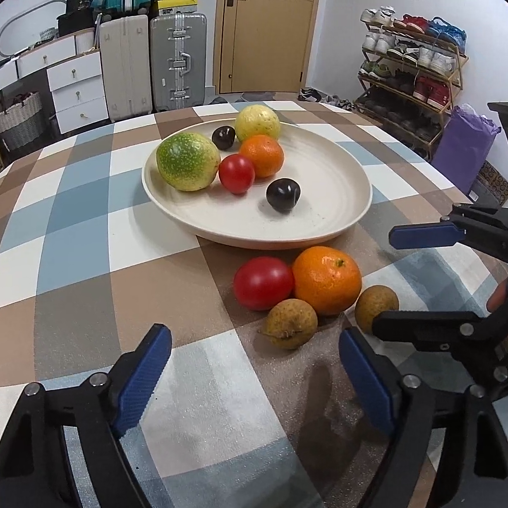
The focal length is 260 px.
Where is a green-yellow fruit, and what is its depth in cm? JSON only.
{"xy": [255, 118], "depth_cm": 26.0}
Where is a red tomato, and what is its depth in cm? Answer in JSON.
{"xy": [264, 281], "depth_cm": 15.1}
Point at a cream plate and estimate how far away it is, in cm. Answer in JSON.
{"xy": [335, 187], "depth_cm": 26.3}
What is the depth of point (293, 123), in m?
0.396
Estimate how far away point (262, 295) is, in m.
0.151
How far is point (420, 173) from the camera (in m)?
0.345
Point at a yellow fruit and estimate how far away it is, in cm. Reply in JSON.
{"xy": [377, 299], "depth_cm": 14.6}
